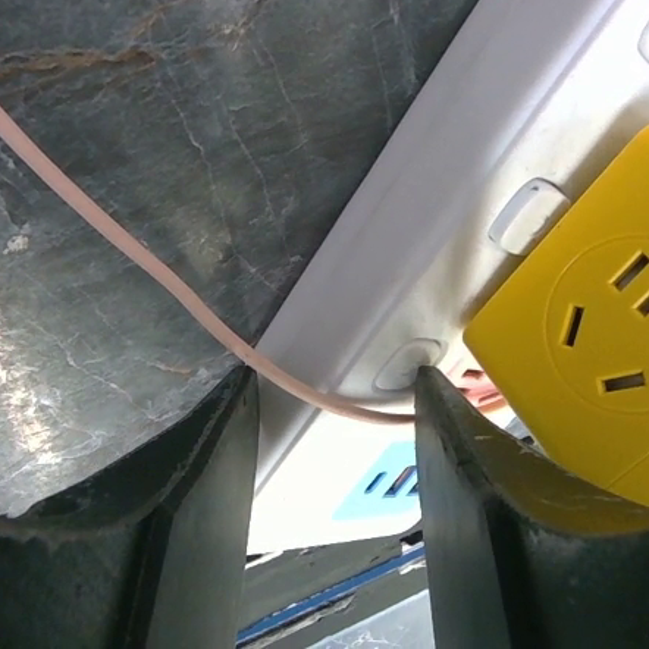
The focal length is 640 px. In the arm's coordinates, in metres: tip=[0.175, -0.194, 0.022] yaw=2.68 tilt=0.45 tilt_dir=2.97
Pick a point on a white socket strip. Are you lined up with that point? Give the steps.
White socket strip: pixel (545, 90)
Spot straight below the gripper: (333, 378)
Error right in the picture ≈ 0.035 m
Error up in the picture ≈ 0.068 m
Picture right, in the arm's axes = (cos(yaw), sin(yaw)) = (cos(2.68), sin(2.68)) = (-0.895, 0.445)
Picture up, in the arm's axes = (-sin(yaw), cos(yaw)) = (-0.445, -0.895)
Move = error right × picture right + error up × picture up = 0.035 × (-0.895, 0.445) + 0.068 × (-0.445, -0.895) = (-0.062, -0.045) m
Target = tip + move = (0.175, -0.194) + (-0.062, -0.045) = (0.113, -0.239) m
Distance to move = √((-0.062)² + (-0.045)²) = 0.077 m
Lined up (within 0.02 m)? 0.077 ≥ 0.02, so no
